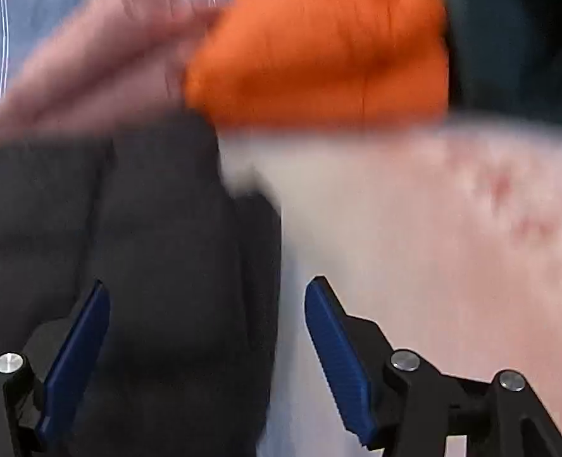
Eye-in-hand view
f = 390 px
The distance from the camera to the point at (355, 140) is 266 millimetres.
The camera depth at the orange garment near (329, 46) is 238 millimetres.
As for the point at (132, 79) and the point at (395, 66), the farther away is the point at (132, 79).
Measured from the camera, the point at (19, 117) is 302 millimetres away.
The point at (74, 45) appears at a camera distance of 275 millimetres.
The point at (327, 87) appears at a camera distance of 257 millimetres.
